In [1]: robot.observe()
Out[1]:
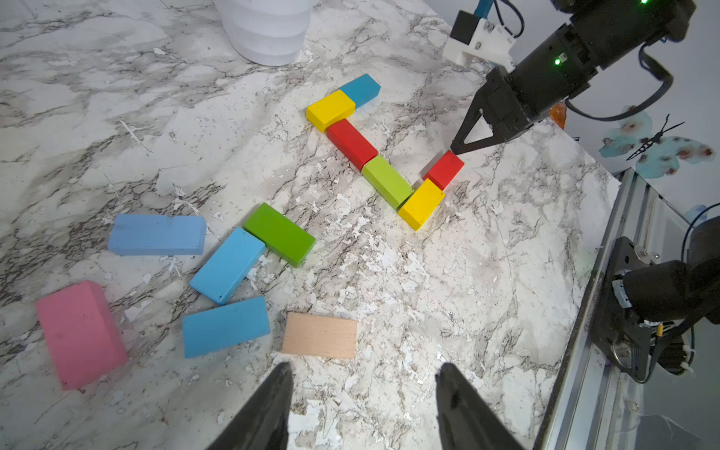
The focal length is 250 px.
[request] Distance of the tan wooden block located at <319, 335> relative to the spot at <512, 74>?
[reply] Approx. 297 mm
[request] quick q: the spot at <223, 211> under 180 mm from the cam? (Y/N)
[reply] N
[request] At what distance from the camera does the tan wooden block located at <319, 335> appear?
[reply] Approx. 208 mm
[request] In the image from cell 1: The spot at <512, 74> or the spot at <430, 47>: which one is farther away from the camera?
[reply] The spot at <430, 47>
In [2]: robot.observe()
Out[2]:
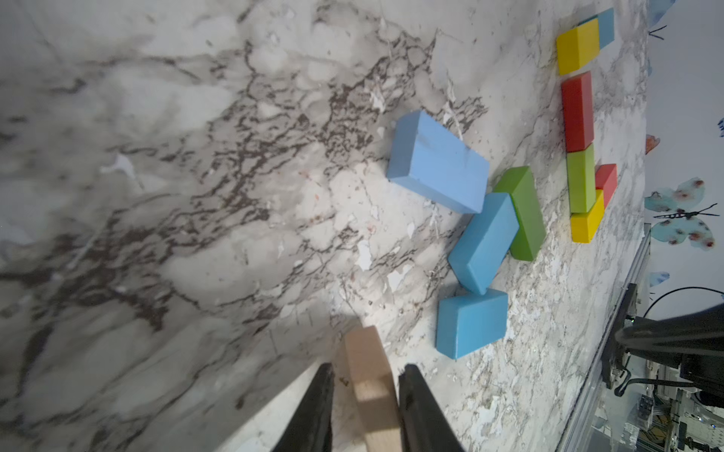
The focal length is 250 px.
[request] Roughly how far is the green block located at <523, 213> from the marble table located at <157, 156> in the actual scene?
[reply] Approx. 197 mm
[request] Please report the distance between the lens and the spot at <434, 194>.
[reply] Approx. 129 mm
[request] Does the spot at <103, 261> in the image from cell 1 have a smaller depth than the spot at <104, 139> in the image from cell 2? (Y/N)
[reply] N
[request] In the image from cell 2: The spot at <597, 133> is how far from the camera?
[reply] Approx. 310 mm
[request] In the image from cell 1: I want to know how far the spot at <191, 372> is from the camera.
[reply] Approx. 187 mm
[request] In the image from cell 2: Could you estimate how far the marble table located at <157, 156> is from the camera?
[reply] Approx. 72 mm
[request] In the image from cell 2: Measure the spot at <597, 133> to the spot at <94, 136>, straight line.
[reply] Approx. 440 mm
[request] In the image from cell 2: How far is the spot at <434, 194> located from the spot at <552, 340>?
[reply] Approx. 251 mm
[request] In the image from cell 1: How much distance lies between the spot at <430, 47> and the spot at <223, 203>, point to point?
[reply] Approx. 457 mm
